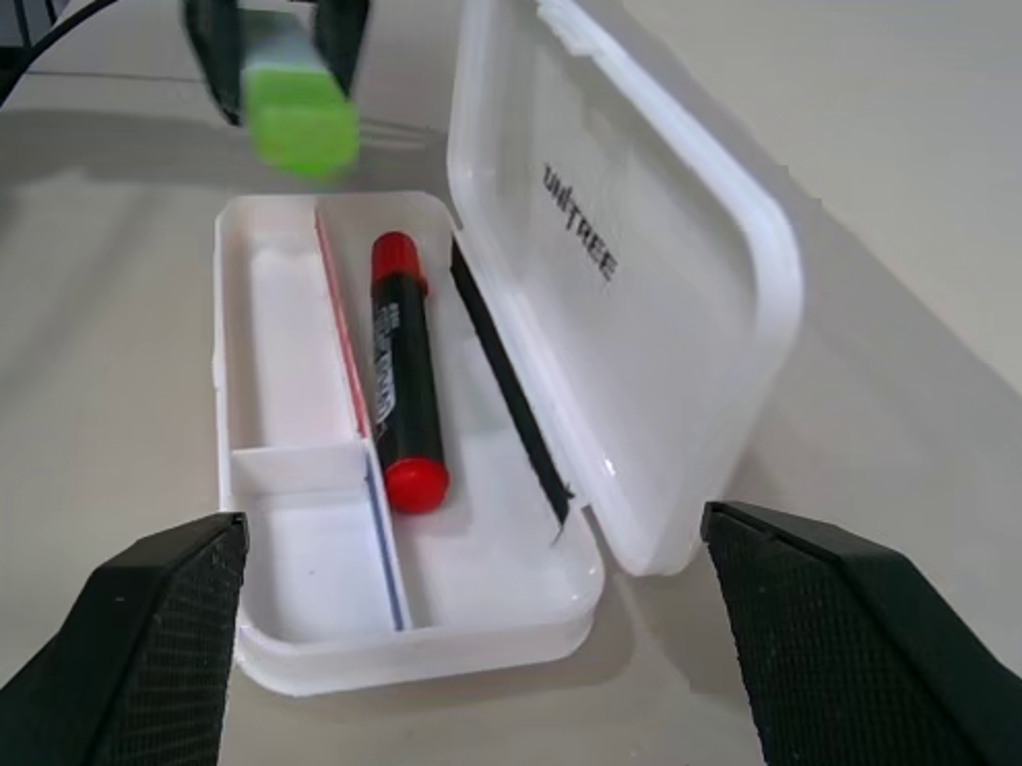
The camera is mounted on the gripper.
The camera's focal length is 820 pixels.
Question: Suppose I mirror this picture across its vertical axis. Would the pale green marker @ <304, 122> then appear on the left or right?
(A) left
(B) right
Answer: B

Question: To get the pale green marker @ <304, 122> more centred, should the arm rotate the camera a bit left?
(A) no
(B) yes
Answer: B

